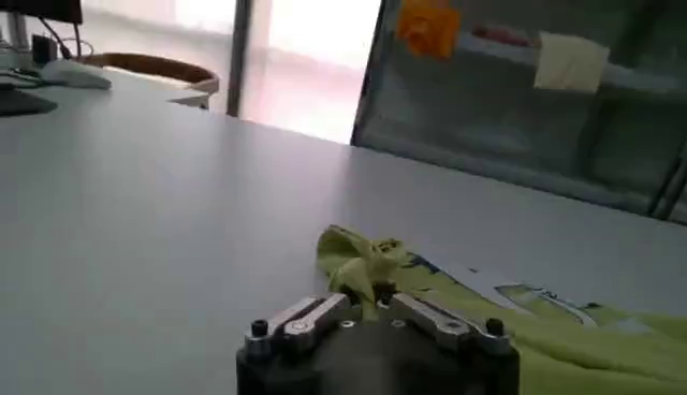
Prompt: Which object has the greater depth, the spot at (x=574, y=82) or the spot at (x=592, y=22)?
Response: The spot at (x=592, y=22).

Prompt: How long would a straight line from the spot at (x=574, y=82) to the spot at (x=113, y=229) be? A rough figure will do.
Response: 124 cm.

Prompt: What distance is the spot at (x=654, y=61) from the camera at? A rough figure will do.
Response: 117 cm.

